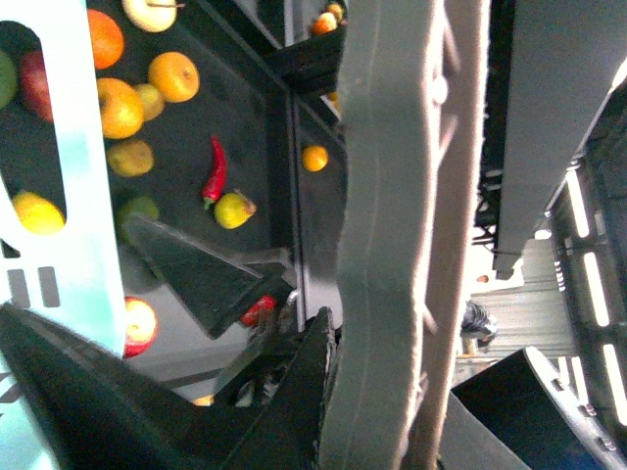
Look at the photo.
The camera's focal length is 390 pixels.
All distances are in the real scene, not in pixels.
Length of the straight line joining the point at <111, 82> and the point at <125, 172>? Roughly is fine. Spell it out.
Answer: twelve centimetres
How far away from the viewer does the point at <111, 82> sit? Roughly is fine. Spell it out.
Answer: fifty-three centimetres
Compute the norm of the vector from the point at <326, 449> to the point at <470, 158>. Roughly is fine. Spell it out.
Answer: five centimetres
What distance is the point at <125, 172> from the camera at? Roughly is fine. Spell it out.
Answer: fifty-seven centimetres
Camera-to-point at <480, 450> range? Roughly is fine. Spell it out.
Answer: six centimetres
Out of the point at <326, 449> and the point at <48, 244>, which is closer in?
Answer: the point at <326, 449>
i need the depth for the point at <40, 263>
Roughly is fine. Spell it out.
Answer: twenty-one centimetres
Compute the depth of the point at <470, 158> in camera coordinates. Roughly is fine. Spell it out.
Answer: six centimetres
